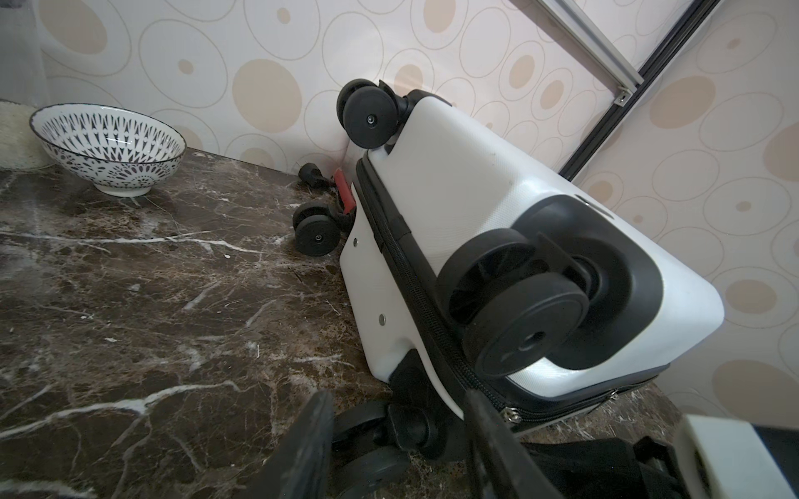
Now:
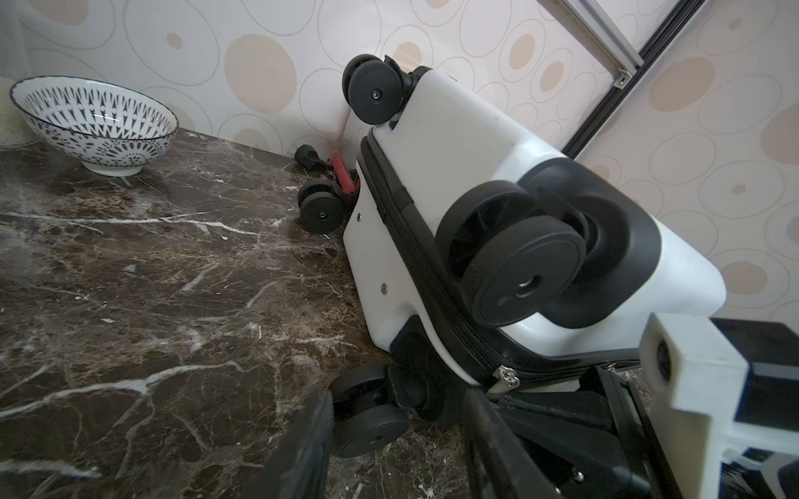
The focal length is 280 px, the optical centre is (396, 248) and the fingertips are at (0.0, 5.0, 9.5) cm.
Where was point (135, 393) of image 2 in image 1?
[133, 413]
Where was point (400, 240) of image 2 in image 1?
[398, 273]
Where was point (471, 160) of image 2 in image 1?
[468, 194]
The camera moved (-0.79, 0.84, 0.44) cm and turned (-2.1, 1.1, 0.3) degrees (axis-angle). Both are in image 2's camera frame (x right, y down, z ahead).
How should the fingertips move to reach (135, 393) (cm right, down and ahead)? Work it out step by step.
Match in image 1: (133, 413)
Lens distortion: small, but non-square pixels can throw off triangulation
Depth by eye ≈ 18.3 cm
Right of the camera ≈ -17.1 cm
Down from the camera ≈ 8.9 cm
Offset = (right, down, depth) - fingertips = (-17.1, 8.9, 18.3) - (0.0, 5.0, 9.5) = (-17.1, 3.9, 8.8) cm
Between the fingers? no
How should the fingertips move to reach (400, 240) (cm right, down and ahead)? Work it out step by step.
Match in image 1: (398, 273)
Lens distortion: small, but non-square pixels can throw off triangulation
Depth by eye ≈ 22.8 cm
Right of the camera = (x - centre x) · depth / focal length = (400 - 396) · 22.8 / 280 = 0.3 cm
Down from the camera = (y - centre y) · depth / focal length = (240 - 248) · 22.8 / 280 = -0.7 cm
Offset = (right, down, depth) - fingertips = (0.3, -0.7, 22.8) - (0.0, 5.0, 9.5) = (0.3, -5.7, 13.3) cm
Between the fingers? no
